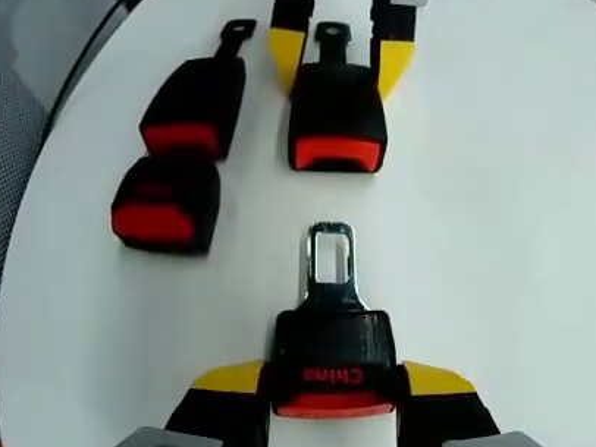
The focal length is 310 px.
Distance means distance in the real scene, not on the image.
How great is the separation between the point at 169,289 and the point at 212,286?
24mm

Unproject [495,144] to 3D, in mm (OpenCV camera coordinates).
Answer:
(140, -56, 186)

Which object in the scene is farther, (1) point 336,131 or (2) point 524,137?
(2) point 524,137

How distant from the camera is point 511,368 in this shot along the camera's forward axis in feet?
0.419

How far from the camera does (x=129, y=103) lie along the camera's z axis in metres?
0.203

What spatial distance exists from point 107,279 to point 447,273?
0.187m

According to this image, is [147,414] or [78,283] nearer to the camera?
[147,414]

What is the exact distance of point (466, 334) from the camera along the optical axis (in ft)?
0.452

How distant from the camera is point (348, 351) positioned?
4.42 inches

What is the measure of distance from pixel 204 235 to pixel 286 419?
0.095 meters

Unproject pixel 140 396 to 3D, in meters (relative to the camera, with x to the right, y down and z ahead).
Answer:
(-0.082, 0.088, 0.127)

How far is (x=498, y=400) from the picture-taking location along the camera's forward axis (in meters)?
0.121

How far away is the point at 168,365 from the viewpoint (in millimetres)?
135

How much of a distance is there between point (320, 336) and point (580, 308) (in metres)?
0.177

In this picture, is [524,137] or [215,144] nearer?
[215,144]

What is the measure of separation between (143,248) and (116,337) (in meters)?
0.052

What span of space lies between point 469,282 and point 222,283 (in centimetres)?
13.0

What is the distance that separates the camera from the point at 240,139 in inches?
7.30

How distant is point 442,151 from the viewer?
0.597 feet

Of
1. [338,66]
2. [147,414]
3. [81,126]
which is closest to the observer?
[147,414]

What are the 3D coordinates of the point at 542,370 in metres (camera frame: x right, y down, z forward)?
(0.139, 0.088, 0.125)

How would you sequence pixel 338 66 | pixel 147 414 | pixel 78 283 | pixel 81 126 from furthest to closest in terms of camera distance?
pixel 81 126 → pixel 338 66 → pixel 78 283 → pixel 147 414

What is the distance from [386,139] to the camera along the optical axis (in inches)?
5.90
